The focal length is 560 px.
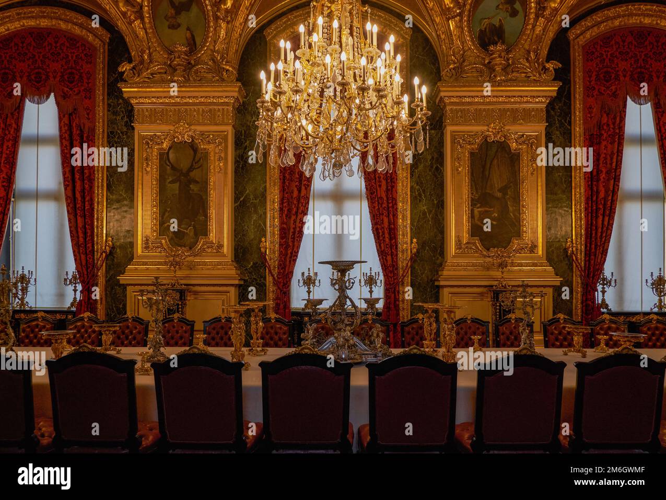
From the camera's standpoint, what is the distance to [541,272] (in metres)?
7.30

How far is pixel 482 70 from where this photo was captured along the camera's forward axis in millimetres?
7385

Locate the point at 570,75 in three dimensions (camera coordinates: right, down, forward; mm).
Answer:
(3283, -2406, 7781)

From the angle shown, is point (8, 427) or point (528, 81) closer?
point (8, 427)

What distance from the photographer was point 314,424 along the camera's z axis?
3.05m

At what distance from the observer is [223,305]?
7312 mm

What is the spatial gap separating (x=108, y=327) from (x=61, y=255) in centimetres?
427

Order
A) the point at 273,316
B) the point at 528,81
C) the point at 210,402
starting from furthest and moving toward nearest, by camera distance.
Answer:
the point at 528,81 > the point at 273,316 > the point at 210,402

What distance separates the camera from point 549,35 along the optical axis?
745cm

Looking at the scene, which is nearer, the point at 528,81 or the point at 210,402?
the point at 210,402

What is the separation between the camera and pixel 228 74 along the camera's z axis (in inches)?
294

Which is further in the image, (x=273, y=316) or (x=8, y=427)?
(x=273, y=316)

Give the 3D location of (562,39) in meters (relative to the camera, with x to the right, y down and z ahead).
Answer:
(3.18, -2.91, 7.80)

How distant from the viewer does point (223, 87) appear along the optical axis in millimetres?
7366

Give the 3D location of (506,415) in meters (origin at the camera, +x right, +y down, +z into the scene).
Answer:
(0.94, 0.90, 3.06)

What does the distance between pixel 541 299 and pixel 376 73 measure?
12.9 feet

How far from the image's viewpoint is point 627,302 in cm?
783

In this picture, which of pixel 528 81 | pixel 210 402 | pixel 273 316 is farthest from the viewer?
pixel 528 81

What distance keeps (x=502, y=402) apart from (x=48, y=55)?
7615 millimetres

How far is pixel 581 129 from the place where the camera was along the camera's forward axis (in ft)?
25.4

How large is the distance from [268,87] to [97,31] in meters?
3.99

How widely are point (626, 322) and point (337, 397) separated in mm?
4058

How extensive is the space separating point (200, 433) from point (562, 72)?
7044 mm
